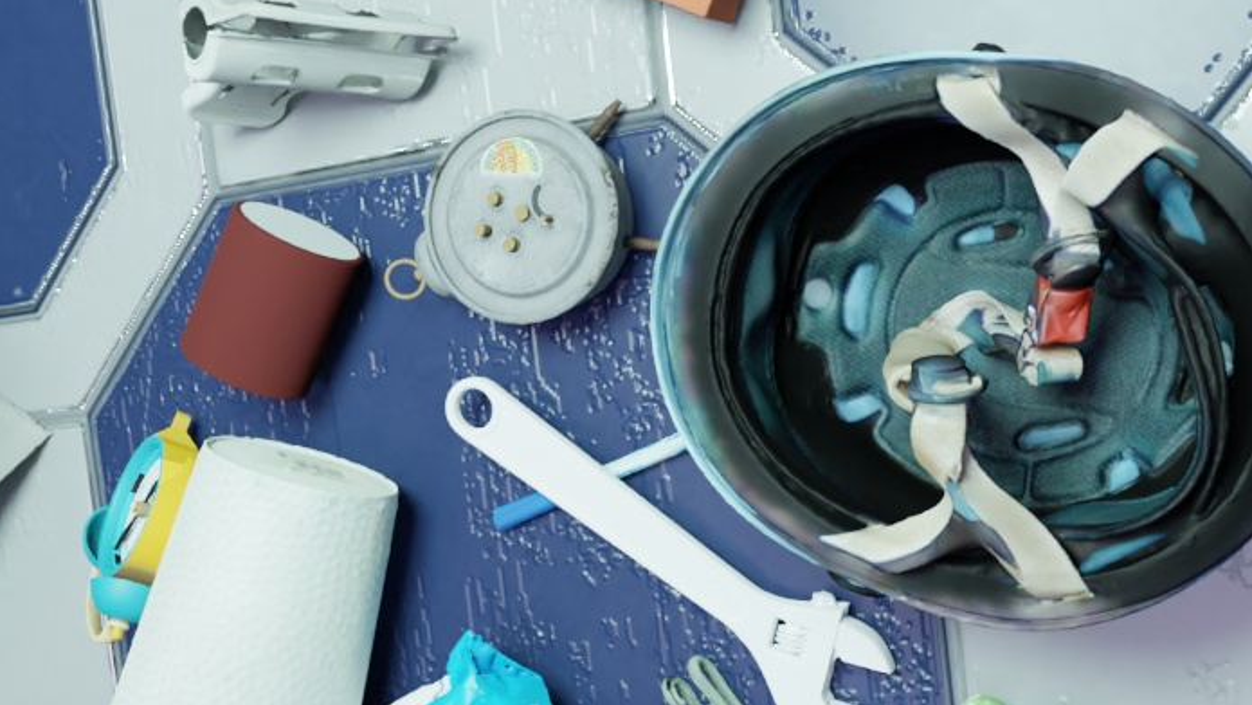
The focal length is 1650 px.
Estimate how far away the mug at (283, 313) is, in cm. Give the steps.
Opposite edges: (304, 214), (229, 385)
True size ≈ 10.1 cm
Size in pixels = sqrt((304 - 229)^2 + (385 - 214)^2) = 187 px
Depth = focal length * true size / size in pixels = 1650 * 10.1 / 187 = 89.1 cm
